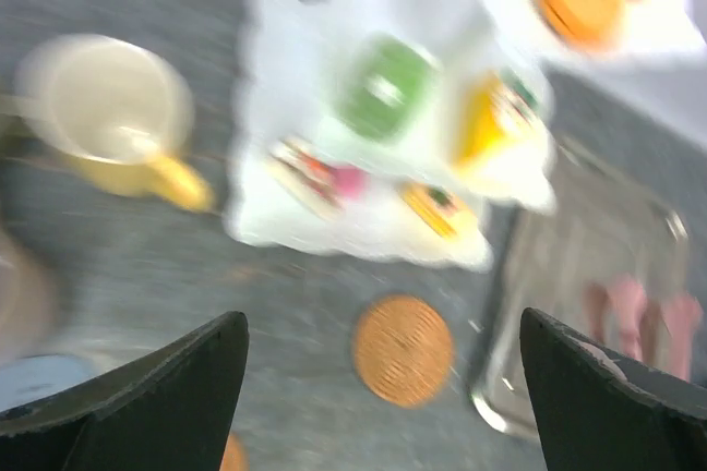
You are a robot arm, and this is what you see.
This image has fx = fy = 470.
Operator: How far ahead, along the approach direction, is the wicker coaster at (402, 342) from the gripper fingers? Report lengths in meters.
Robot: 0.140 m
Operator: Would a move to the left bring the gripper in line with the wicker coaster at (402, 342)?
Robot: no
